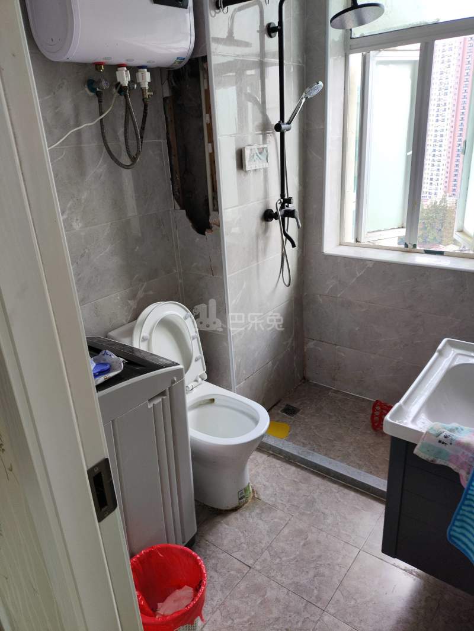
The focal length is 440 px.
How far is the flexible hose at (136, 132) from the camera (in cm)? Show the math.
Edge pixels: (142, 99), (139, 158)
Physical span: about 23.0 cm
Span in the image = sqrt((142 - 139)^2 + (158 - 99)^2) = 59 px
Distance from the camera = focal length * physical span / span in the image = 440 * 23.0 / 59 = 171.5 cm
